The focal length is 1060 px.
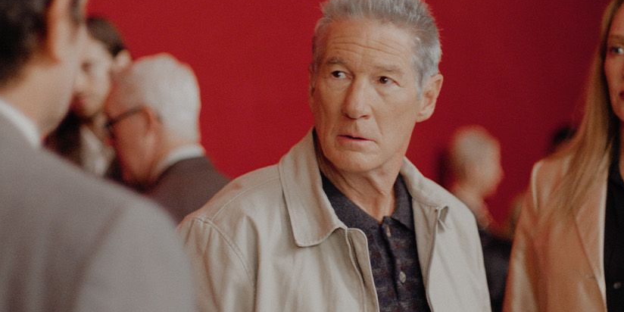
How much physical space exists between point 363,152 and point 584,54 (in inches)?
236

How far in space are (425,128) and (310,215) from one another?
380 centimetres

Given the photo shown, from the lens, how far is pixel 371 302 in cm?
202

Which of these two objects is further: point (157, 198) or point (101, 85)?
point (101, 85)

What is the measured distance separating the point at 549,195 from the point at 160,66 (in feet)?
4.67

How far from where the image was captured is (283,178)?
2.11 meters

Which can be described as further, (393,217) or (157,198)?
(157,198)

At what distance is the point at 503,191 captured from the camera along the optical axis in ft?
22.9

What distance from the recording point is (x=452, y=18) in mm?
6030

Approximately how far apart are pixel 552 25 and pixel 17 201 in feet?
21.3

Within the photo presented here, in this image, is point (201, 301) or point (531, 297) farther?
point (531, 297)

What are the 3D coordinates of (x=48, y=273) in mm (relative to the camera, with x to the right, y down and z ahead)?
(-259, 116, 1047)

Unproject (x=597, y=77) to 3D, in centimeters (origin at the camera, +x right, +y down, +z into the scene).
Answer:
(72, -20, 267)

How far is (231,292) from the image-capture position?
195 cm

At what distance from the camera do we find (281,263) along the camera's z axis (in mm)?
1994

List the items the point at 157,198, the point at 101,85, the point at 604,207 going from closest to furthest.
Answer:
the point at 604,207, the point at 157,198, the point at 101,85

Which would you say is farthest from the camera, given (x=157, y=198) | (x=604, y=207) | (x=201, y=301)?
(x=157, y=198)

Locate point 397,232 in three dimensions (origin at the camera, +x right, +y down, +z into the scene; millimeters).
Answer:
(178, 157, 2197)

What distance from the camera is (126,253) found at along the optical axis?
1055mm

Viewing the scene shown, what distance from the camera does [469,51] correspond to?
628cm

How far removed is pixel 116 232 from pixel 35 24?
248 millimetres

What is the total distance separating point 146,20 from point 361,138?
7.00ft

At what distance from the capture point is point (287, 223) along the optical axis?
205 cm
